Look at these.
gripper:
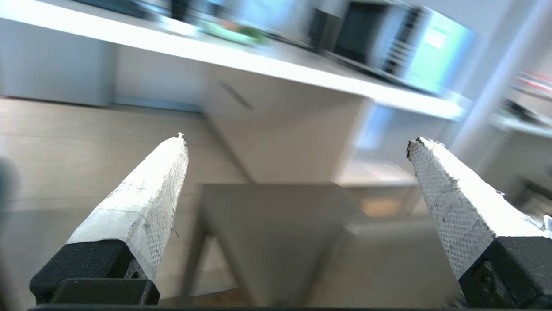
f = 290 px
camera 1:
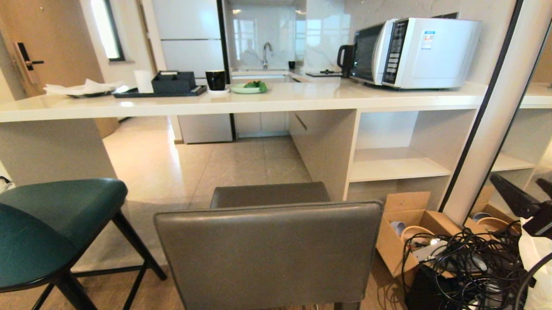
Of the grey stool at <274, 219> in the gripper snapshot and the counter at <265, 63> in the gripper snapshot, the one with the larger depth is the counter.
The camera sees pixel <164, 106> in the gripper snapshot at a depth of 7.9 feet.
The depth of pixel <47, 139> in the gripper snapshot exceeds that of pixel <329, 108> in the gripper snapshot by 1.5 feet.
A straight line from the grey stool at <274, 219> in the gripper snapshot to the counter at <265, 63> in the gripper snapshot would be 1.2 feet long.
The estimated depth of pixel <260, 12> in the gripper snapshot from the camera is 7.7 feet.
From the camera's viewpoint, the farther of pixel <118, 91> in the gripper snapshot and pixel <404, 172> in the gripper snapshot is pixel <118, 91> in the gripper snapshot.
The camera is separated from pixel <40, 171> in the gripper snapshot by 4.4 feet.
